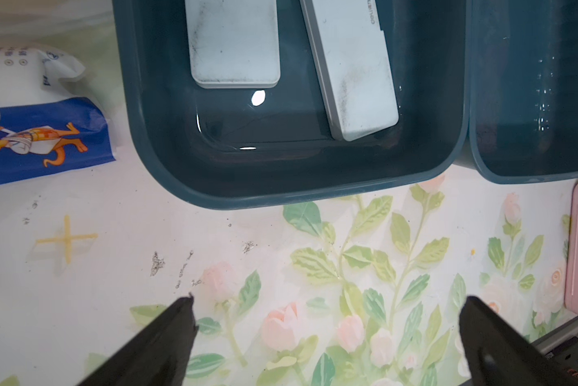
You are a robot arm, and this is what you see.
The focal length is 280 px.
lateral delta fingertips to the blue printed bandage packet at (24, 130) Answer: Something like 0.182 metres to the left.
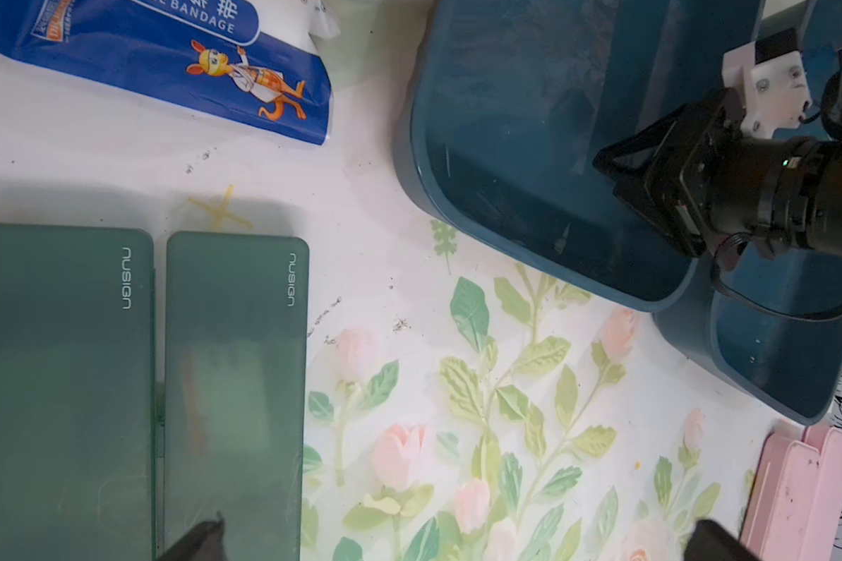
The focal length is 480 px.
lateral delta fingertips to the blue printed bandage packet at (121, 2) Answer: Something like 0.146 metres to the left.
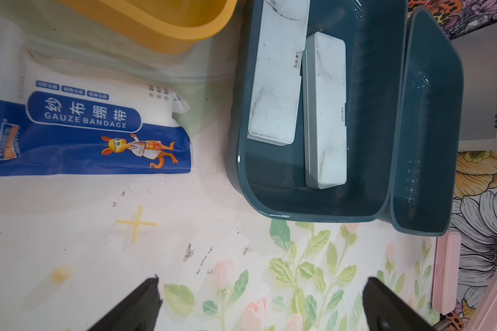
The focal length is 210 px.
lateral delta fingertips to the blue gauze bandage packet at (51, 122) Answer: Something like 0.143 metres to the left.
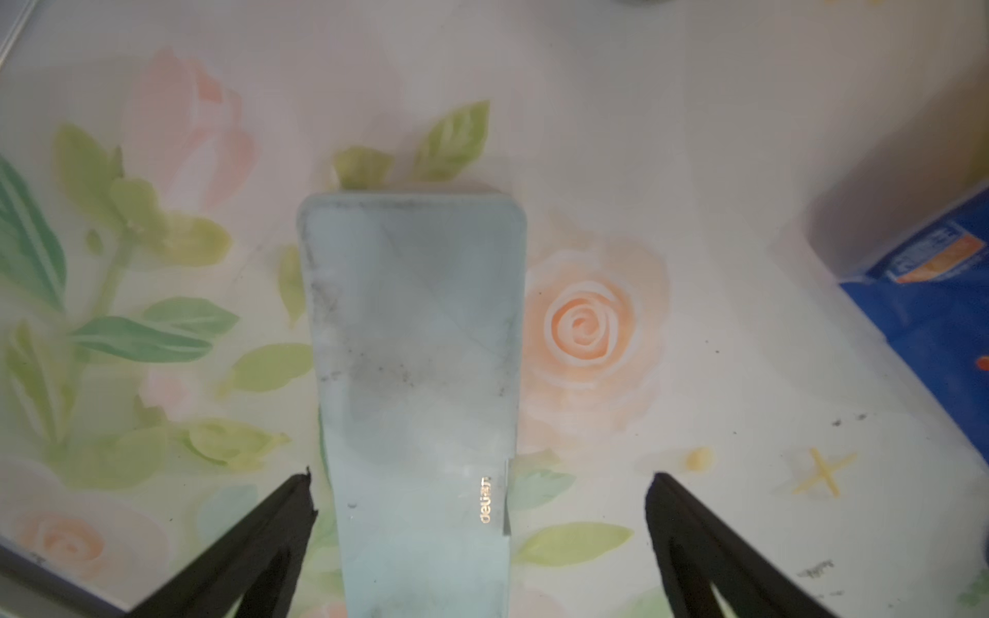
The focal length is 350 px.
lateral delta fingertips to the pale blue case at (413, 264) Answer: Something like 0.020 metres to the left.
